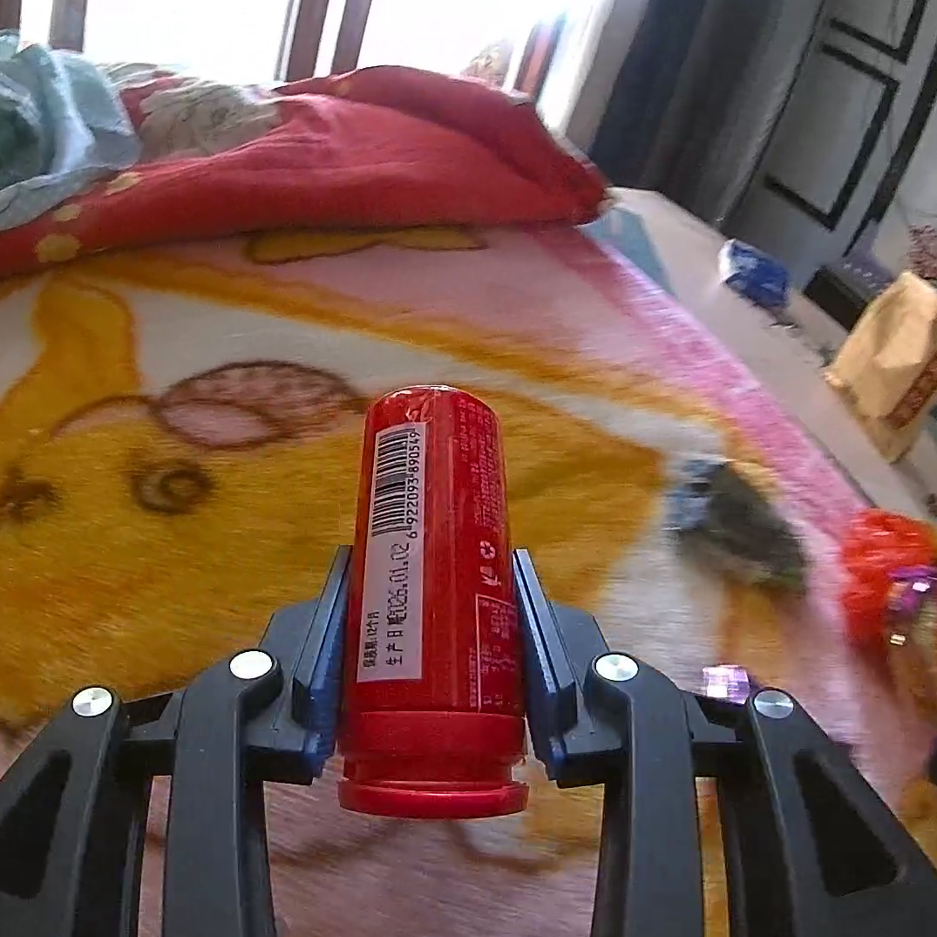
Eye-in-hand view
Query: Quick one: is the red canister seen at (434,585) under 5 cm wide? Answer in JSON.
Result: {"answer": true}
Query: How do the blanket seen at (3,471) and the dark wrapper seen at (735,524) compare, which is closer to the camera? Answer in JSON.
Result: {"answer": "blanket"}
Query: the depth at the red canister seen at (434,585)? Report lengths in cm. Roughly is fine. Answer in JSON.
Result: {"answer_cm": 10}
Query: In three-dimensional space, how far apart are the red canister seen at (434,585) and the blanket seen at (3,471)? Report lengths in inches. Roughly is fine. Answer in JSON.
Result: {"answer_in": 6}
